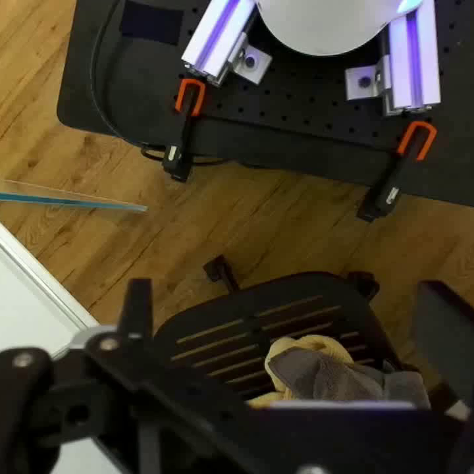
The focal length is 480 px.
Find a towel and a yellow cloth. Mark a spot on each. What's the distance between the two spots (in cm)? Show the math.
Towel: at (315, 372), depth: about 72.2 cm
Yellow cloth: at (323, 344), depth: about 77.0 cm
Difference across the image: about 4.1 cm
Depth difference = 77.0 - 72.2 = 4.8 cm
Distance = sqrt(difference across the image^2 + depth difference^2) = sqrt(4.1^2 + 4.8^2) = 6.3 cm
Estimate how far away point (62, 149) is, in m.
1.39
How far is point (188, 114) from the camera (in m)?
0.55
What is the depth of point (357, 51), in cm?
53.3
